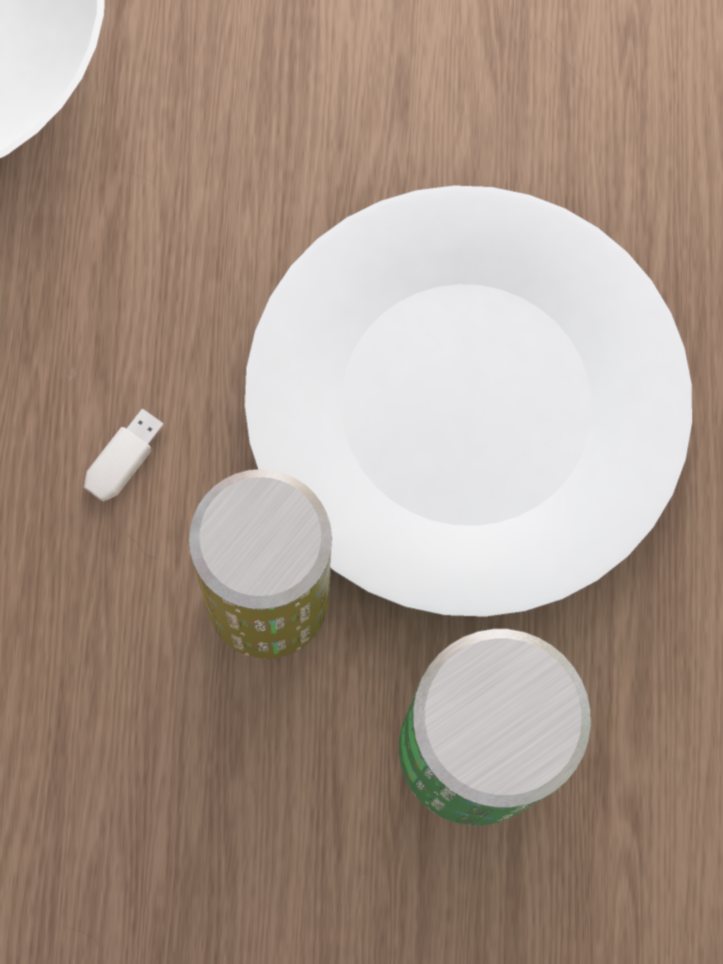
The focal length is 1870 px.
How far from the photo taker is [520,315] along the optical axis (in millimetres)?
850

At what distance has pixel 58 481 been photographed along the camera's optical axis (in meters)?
0.830

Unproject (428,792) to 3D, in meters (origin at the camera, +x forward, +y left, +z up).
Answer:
(0.743, -0.027, -0.124)

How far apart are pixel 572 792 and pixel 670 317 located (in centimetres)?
21.6

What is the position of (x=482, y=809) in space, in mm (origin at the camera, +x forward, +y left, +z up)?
(702, -46, -123)

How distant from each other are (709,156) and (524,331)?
0.126 m

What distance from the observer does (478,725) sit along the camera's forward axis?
0.687 meters

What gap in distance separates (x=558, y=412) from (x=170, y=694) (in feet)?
0.700

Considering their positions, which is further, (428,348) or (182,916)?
(428,348)

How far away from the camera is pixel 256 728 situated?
0.806 metres

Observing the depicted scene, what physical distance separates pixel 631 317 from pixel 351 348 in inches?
5.00

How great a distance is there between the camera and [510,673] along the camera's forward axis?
0.692m

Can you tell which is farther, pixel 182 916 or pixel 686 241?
pixel 686 241

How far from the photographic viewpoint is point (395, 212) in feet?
2.781

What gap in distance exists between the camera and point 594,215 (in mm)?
867

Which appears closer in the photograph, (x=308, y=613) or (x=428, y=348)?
(x=308, y=613)

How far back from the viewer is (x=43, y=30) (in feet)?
2.856
